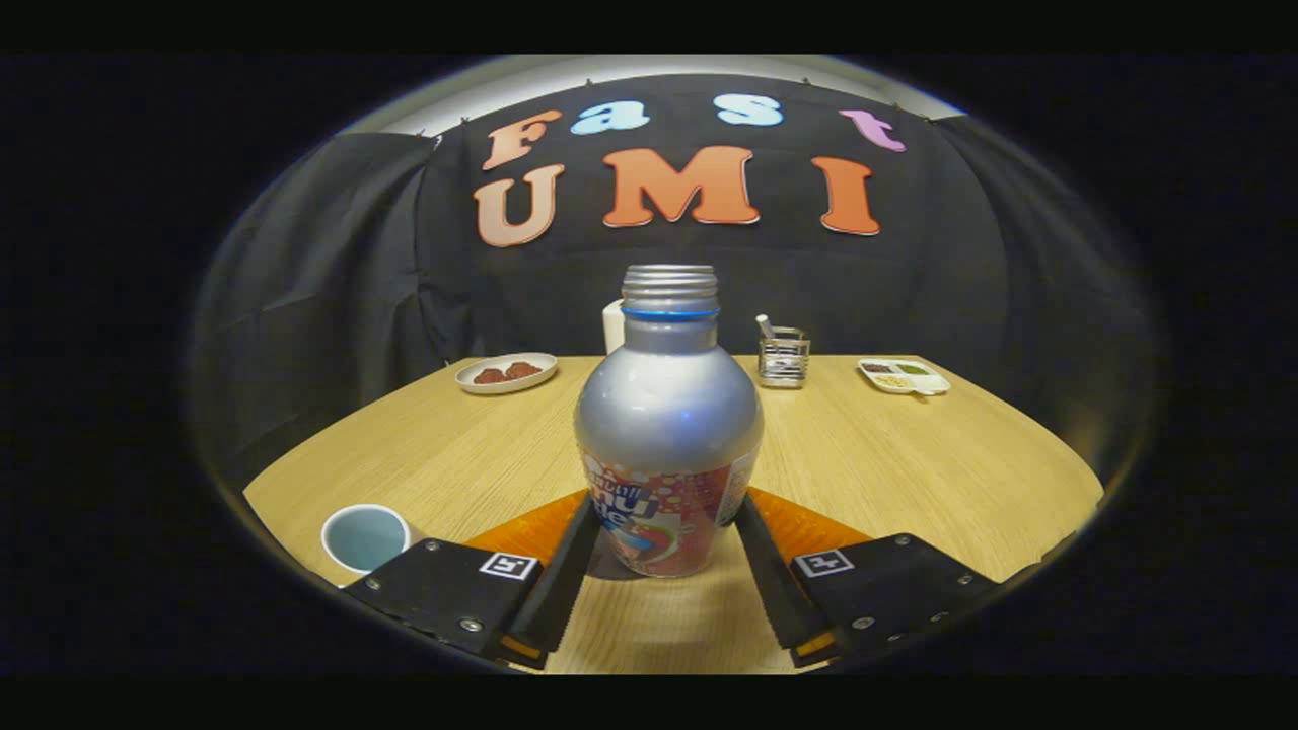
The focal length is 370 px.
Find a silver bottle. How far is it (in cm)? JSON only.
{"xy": [669, 407], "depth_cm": 9.5}
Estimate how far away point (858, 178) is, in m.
0.508
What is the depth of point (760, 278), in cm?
65.0
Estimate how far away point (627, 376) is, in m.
0.099
